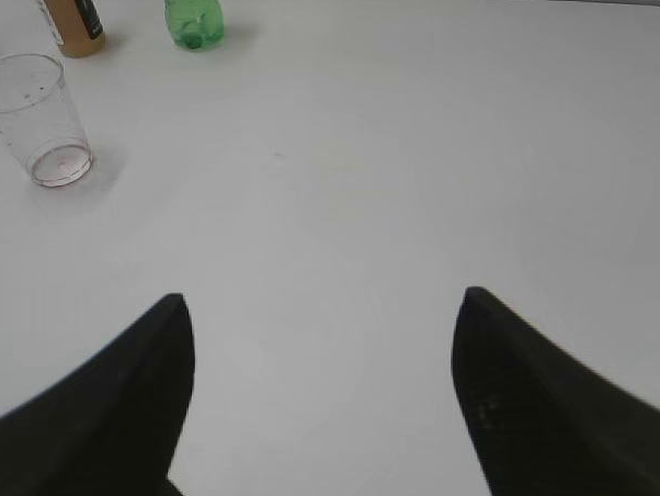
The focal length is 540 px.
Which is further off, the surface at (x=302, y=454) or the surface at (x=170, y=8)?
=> surface at (x=170, y=8)
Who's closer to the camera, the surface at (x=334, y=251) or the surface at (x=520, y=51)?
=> surface at (x=334, y=251)
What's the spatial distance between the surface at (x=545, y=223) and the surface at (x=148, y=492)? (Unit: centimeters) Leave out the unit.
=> 38.6
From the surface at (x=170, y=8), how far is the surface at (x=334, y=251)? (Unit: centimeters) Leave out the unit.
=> 32.5
